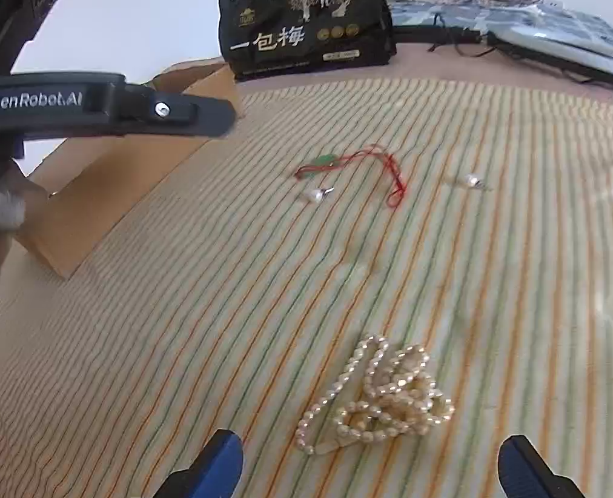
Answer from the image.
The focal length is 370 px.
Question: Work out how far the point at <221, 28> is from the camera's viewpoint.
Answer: Roughly 479 mm

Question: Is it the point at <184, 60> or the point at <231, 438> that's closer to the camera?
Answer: The point at <231, 438>

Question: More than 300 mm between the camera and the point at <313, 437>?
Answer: No

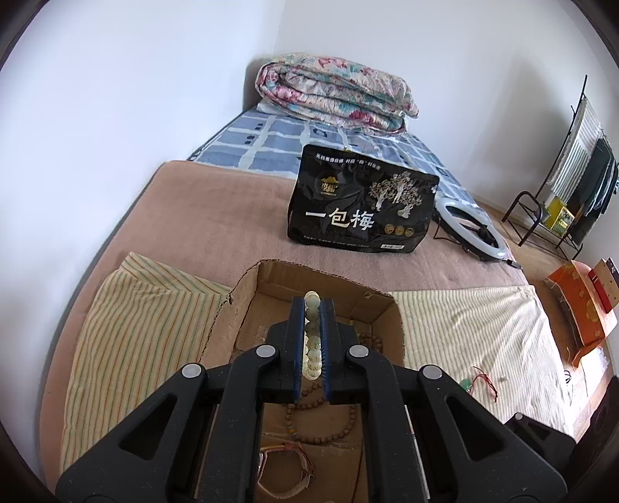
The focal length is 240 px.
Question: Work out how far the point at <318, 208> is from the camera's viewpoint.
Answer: Roughly 346 mm

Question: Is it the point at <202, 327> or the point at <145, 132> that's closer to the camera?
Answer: The point at <202, 327>

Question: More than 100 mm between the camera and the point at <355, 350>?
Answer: No

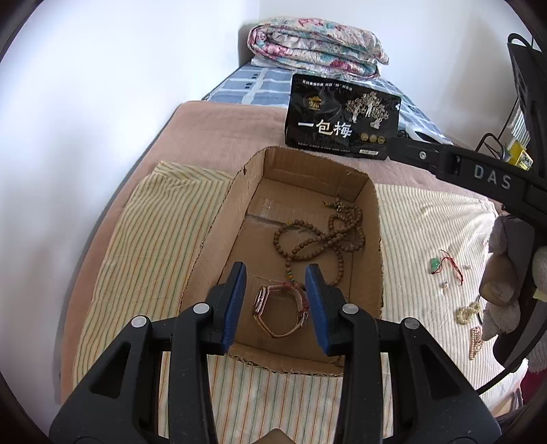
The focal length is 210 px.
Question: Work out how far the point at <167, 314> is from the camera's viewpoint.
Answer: Roughly 200 mm

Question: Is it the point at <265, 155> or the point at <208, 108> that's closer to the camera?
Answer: The point at <265, 155>

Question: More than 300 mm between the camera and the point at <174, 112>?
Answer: Yes

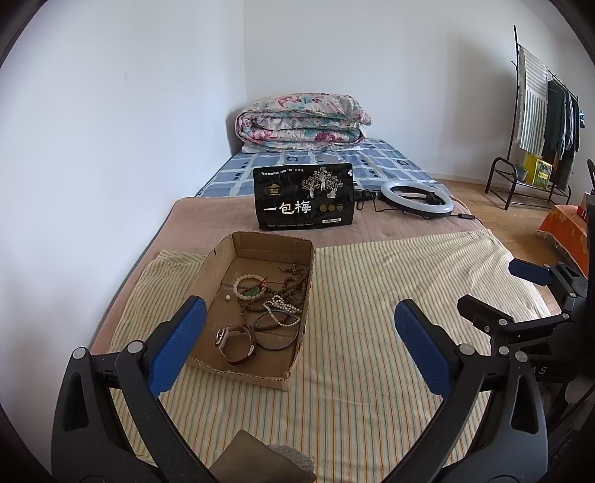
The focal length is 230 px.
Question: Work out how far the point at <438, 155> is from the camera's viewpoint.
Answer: Roughly 1658 mm

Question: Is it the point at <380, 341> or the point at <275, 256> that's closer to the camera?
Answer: The point at <380, 341>

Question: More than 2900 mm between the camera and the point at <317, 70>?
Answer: No

